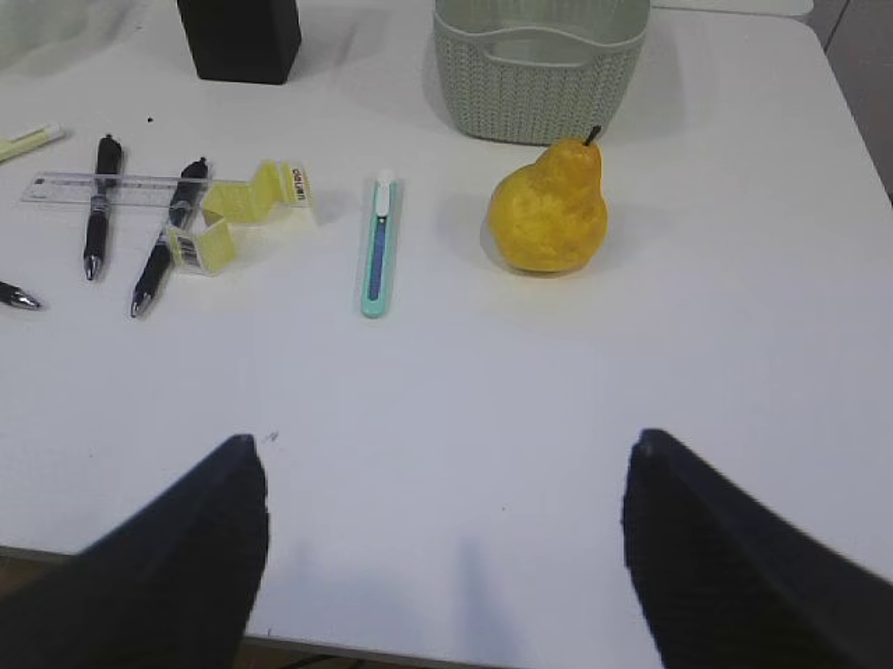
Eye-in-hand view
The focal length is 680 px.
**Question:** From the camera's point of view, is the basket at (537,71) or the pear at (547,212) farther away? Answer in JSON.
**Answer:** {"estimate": "basket"}

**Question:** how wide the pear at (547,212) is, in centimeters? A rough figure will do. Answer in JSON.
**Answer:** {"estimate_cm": 7}

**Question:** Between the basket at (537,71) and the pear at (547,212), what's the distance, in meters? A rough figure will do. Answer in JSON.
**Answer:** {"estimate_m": 0.12}

